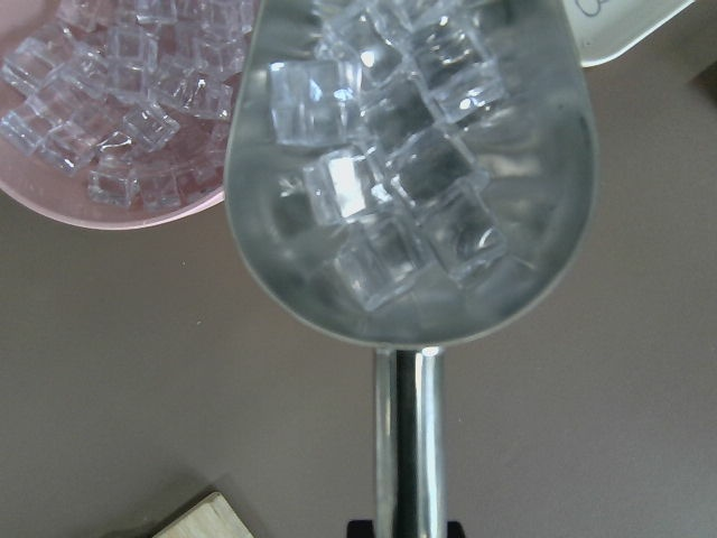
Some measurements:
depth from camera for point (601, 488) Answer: 32.5 centimeters
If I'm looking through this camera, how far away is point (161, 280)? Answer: 35.3 centimeters
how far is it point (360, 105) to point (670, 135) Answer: 24.9 centimeters
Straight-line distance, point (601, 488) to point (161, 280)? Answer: 31.6 centimeters
